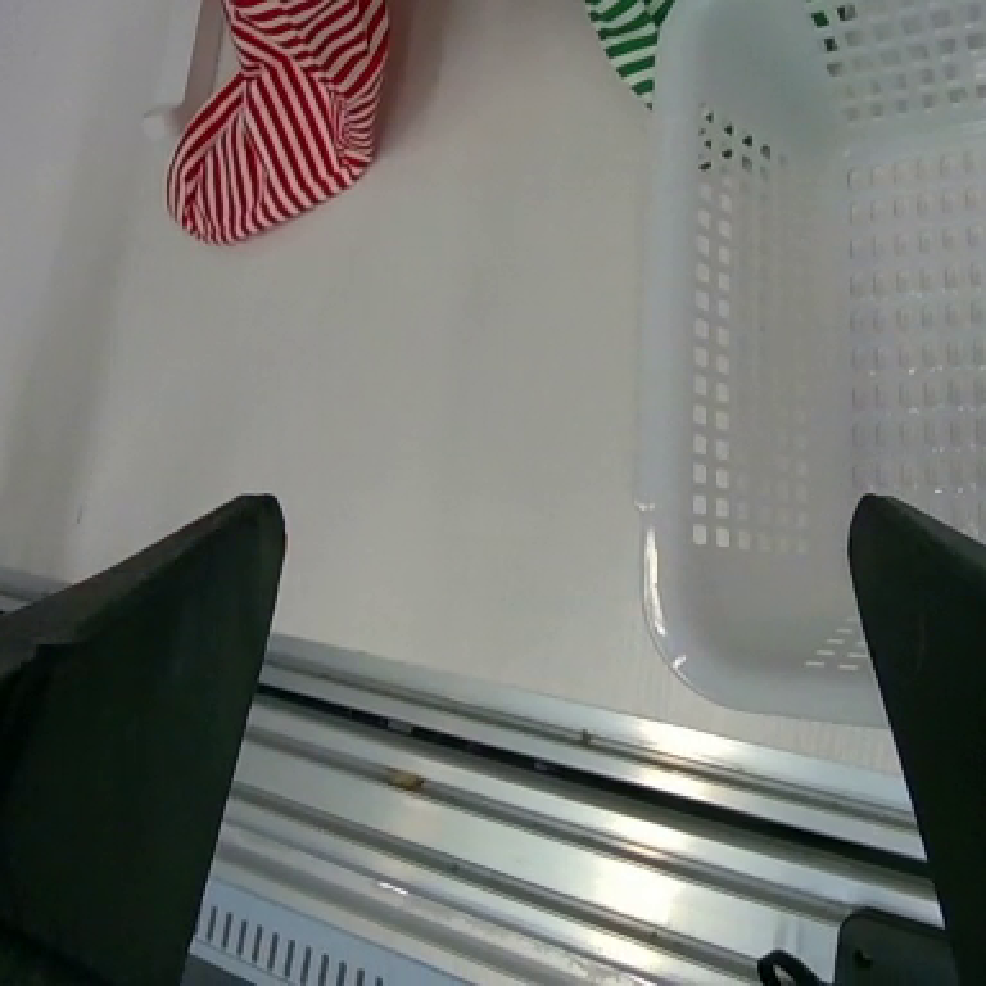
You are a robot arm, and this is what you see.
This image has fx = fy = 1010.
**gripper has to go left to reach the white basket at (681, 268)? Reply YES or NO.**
NO

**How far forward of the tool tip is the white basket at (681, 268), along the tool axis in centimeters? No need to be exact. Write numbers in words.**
seventeen centimetres

